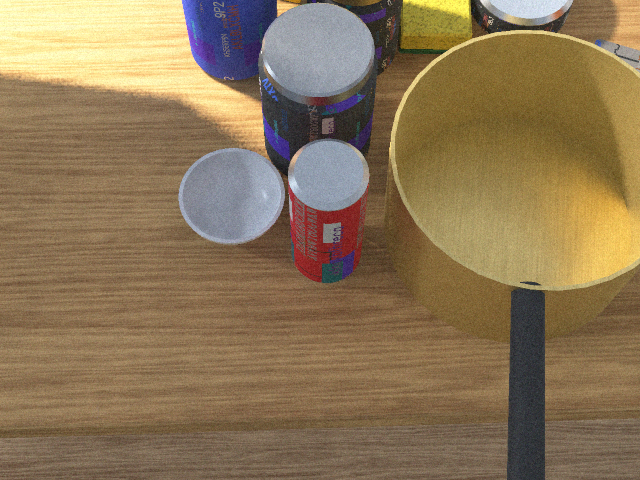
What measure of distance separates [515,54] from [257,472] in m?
1.005

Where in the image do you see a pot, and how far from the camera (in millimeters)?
(517,200), 788 millimeters

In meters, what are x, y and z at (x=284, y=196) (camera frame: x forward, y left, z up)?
(0.763, 0.027, 0.033)

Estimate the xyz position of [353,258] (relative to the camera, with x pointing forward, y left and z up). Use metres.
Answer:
(0.737, -0.024, -0.014)

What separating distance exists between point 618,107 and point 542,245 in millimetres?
117

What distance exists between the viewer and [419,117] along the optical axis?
0.757m

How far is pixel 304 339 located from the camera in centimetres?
74.5

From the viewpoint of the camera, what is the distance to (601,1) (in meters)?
0.872

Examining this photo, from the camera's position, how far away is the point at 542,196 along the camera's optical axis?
2.591 ft

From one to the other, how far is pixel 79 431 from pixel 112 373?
0.048 m

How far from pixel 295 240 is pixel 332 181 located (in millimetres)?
83

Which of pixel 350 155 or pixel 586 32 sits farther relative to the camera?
pixel 586 32

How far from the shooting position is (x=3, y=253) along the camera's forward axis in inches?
30.37

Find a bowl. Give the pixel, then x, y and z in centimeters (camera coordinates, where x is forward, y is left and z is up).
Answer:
(231, 196), at (78.8, 6.9, 3.4)

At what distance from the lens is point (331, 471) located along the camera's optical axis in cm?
158.0

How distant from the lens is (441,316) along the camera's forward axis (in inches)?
29.33

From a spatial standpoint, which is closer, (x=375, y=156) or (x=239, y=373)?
(x=239, y=373)

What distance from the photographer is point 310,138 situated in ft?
2.378

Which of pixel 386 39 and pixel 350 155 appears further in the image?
pixel 386 39
